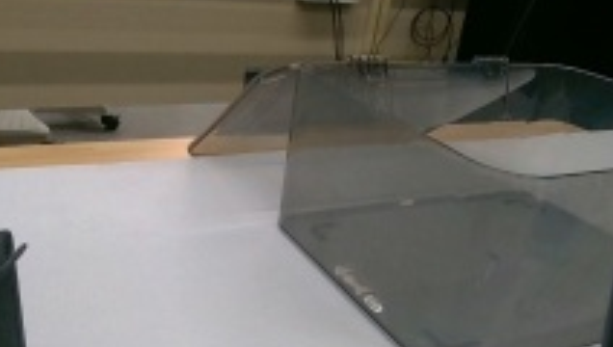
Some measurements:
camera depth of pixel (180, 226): 367 millimetres
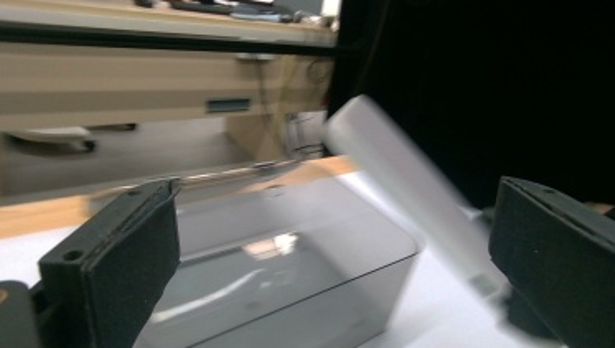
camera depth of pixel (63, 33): 880 millimetres
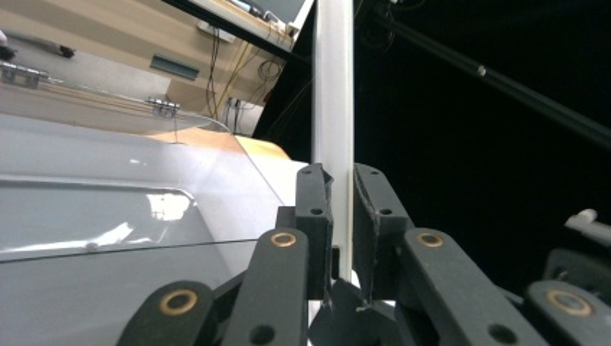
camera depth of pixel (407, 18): 1202 millimetres
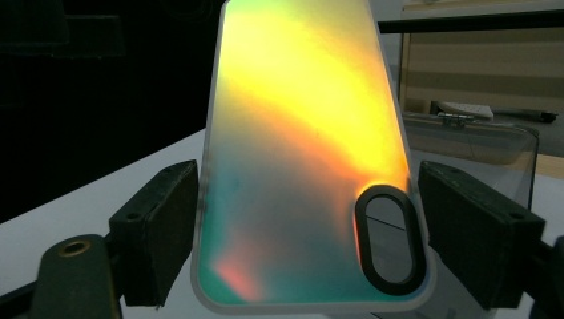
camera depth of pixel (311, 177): 101 millimetres
